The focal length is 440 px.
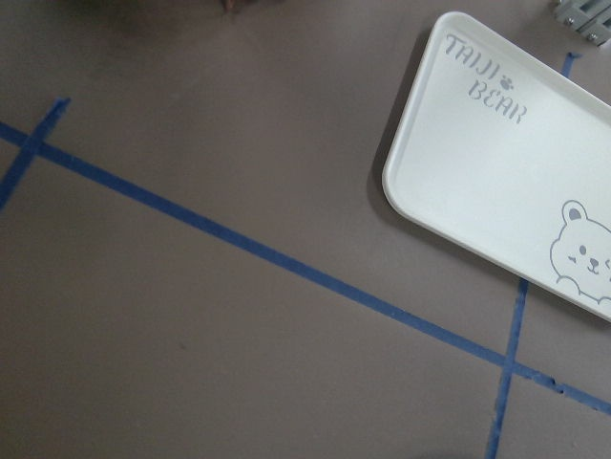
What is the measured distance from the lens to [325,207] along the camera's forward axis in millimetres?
356

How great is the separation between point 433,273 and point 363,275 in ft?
0.212

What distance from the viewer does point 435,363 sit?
1.167 ft

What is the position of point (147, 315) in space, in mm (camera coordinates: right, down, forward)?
(-107, 56, 300)

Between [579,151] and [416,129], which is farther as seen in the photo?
[579,151]

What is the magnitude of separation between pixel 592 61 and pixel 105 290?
540mm

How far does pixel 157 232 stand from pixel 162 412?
12.0 cm

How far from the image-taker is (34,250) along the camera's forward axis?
288 millimetres

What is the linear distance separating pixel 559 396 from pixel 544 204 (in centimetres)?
17.4

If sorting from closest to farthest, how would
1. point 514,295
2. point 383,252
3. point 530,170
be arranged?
point 383,252, point 514,295, point 530,170

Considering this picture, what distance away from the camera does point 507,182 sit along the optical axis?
16.32 inches

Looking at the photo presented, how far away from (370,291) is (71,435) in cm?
22.6

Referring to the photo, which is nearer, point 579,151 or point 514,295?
point 514,295

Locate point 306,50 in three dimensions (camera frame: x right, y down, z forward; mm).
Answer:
(1, -156, 382)

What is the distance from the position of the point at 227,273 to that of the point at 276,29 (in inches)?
8.36

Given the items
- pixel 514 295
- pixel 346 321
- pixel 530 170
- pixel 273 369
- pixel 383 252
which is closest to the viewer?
pixel 273 369

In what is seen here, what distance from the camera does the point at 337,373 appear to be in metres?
0.330

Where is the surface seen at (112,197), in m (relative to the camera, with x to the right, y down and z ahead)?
(-0.135, -0.024, 0.309)

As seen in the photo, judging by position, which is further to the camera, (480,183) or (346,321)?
(480,183)

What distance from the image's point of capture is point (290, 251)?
1.114 ft

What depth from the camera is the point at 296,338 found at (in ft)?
1.072

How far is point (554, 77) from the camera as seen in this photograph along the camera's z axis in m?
0.453

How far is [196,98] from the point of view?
343 mm
